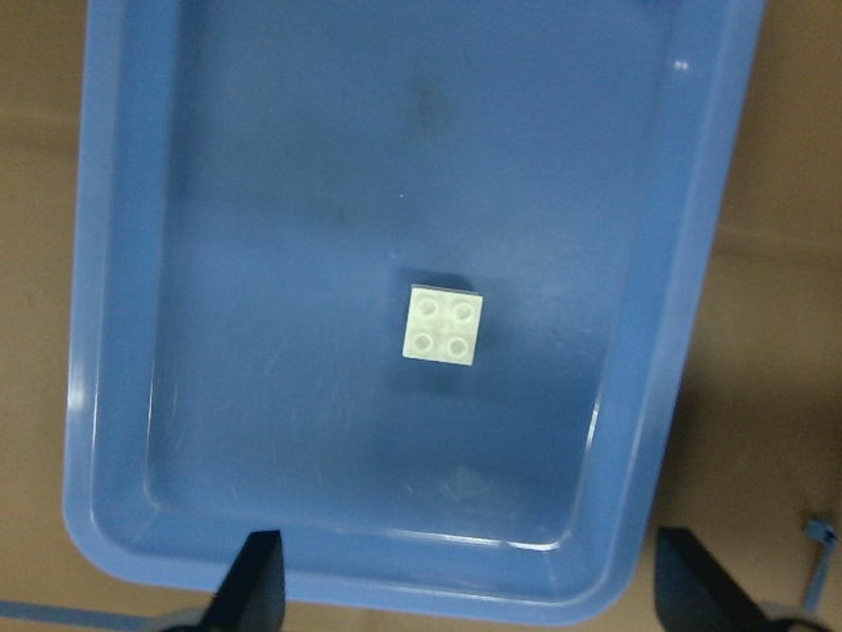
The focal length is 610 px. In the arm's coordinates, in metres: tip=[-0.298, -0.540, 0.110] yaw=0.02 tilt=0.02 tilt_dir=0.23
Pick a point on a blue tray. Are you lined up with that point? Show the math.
Blue tray: pixel (296, 161)
Where the gripper would land: (446, 403)
Error right in the picture ≈ -0.067 m
Error up in the picture ≈ 0.117 m
Picture right, in the arm's axes = (cos(yaw), sin(yaw)) = (cos(0.02), sin(0.02)) = (1.000, 0.020)
Picture up, in the arm's axes = (-sin(yaw), cos(yaw)) = (-0.020, 1.000)
Move = error right · picture right + error up · picture up = -0.067 · (1.000, 0.020) + 0.117 · (-0.020, 1.000) = (-0.069, 0.116) m
Goal = tip + move = (-0.298, -0.540) + (-0.069, 0.116) = (-0.367, -0.424) m
Distance to move = √((-0.069)² + 0.116²) = 0.135 m
Lined up (within 0.02 m)? 0.135 ≥ 0.02, so no
